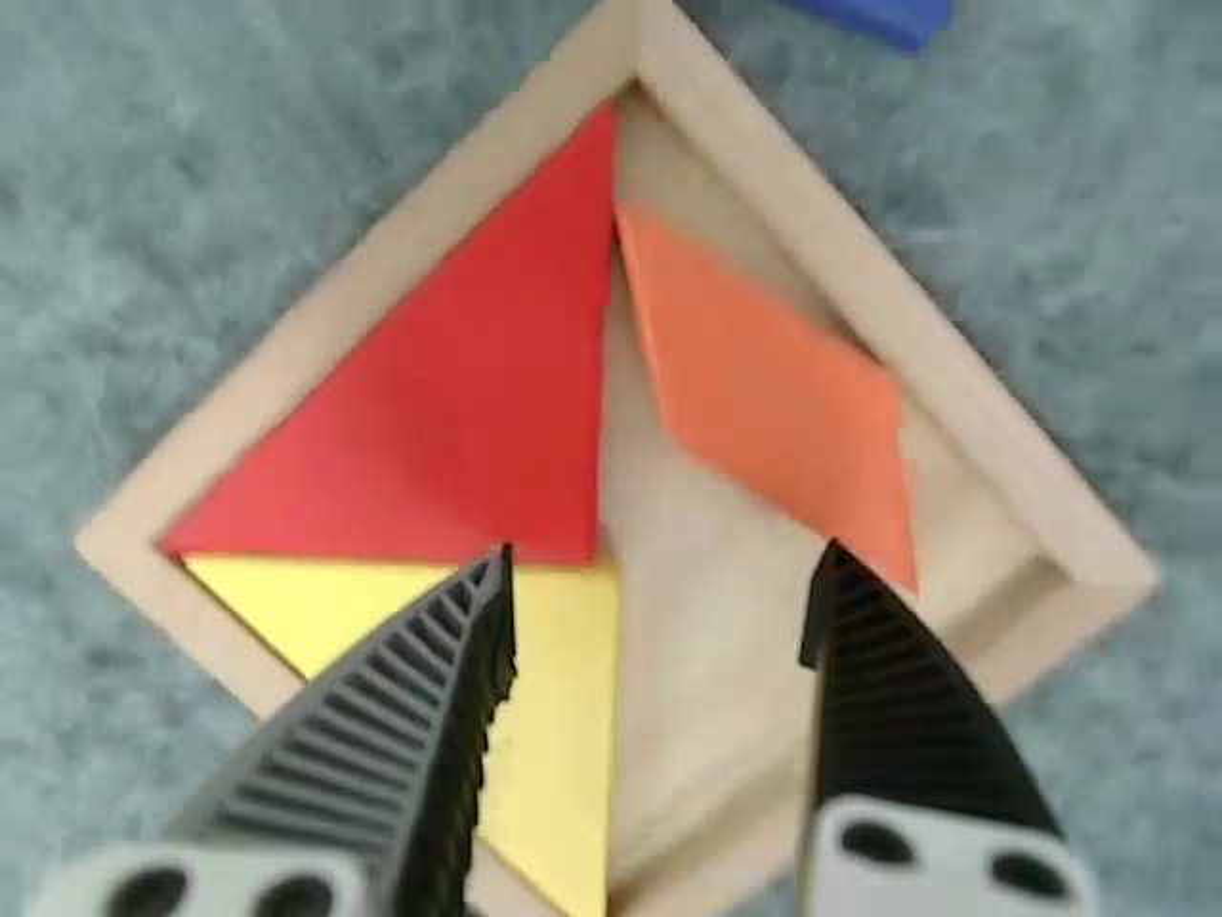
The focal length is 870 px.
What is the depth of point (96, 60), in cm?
12.2
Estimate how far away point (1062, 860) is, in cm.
7.2
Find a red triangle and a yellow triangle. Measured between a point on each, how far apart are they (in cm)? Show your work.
Red triangle: at (447, 444), depth ≈ 12.3 cm
Yellow triangle: at (545, 803), depth ≈ 13.9 cm
Offset in the image plane ≈ 5.9 cm
Depth offset = 13.9 - 12.3 = 1.6 cm
Straight-line distance = √(offset in the image plane² + depth offset²) = √(5.9² + 1.6²) = 6.1 cm
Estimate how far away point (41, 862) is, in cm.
15.4
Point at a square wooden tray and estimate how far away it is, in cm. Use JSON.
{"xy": [1028, 564], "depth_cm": 12.6}
